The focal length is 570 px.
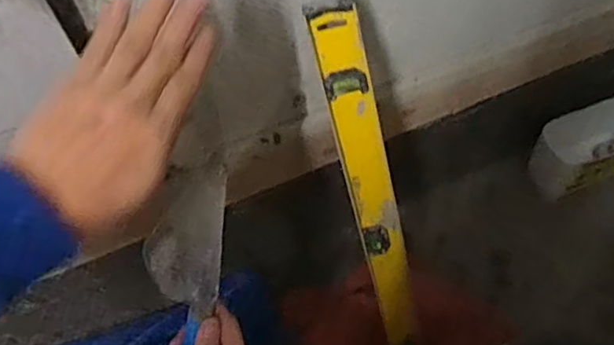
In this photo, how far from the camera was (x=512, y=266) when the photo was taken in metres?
1.059

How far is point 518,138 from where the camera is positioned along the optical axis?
1.053m

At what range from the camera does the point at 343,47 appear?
594 mm

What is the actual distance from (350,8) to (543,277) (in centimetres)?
70.7

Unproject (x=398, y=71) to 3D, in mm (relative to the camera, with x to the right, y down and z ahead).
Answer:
(117, -129, 725)

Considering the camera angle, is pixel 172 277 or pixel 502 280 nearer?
pixel 172 277

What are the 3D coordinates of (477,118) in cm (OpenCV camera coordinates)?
(32.9, -10.5, 107.9)

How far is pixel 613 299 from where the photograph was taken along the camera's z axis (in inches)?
37.74

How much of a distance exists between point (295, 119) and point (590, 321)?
2.209 ft

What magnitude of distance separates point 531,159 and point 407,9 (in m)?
0.529

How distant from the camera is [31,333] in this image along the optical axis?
911 mm

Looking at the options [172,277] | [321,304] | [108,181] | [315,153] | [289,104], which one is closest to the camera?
[108,181]

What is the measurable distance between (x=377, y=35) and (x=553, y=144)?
52.7 centimetres

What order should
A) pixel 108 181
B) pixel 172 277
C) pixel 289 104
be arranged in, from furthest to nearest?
pixel 289 104
pixel 172 277
pixel 108 181

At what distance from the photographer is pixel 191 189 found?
1.691 ft

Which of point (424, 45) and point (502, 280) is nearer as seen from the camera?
point (424, 45)

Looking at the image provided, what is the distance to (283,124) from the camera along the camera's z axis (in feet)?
2.310

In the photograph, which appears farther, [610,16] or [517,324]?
[517,324]

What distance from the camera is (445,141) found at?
3.576ft

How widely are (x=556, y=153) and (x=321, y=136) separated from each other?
0.520m

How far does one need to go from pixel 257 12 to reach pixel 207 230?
0.219 m

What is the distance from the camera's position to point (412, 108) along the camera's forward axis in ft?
2.527

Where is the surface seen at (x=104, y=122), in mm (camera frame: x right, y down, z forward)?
(-124, -31, 375)
